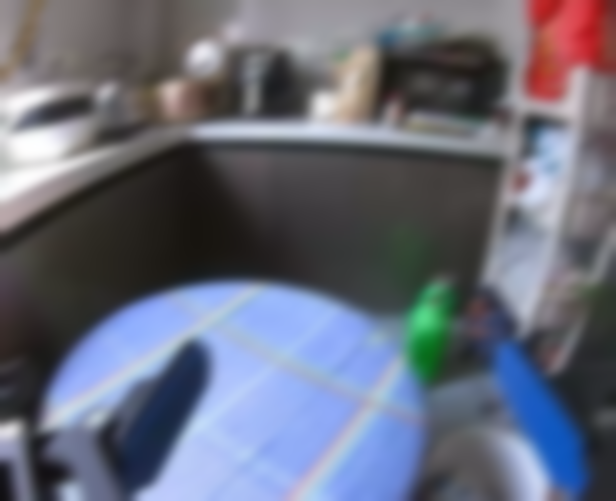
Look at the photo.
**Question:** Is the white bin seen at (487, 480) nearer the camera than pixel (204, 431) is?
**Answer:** No.

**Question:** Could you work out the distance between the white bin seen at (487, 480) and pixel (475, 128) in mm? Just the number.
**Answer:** 1192

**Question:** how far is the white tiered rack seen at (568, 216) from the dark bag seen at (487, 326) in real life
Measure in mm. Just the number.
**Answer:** 472

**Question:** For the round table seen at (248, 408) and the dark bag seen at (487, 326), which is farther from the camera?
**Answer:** dark bag

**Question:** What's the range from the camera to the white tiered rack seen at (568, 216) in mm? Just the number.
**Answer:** 695

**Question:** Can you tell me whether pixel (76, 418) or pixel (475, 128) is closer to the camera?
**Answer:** pixel (76, 418)

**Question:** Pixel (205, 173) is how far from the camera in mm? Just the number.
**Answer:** 1320

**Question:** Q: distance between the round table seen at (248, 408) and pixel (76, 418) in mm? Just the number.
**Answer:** 261

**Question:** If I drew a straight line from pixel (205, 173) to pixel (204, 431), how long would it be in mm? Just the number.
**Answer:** 1087

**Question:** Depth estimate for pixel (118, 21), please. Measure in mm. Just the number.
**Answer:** 1349

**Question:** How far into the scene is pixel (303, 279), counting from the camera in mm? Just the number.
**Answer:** 1452

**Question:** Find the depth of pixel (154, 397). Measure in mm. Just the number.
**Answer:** 85

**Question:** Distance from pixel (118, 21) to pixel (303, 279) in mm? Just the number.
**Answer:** 1592

